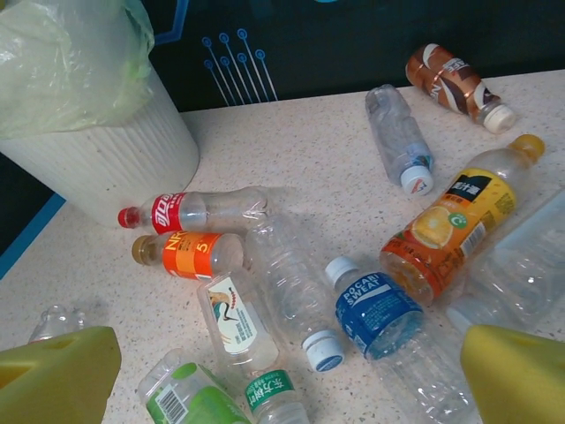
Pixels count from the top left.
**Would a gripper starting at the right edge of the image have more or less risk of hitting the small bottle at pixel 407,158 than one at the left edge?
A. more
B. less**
A.

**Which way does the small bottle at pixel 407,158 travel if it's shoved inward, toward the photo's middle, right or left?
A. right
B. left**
B.

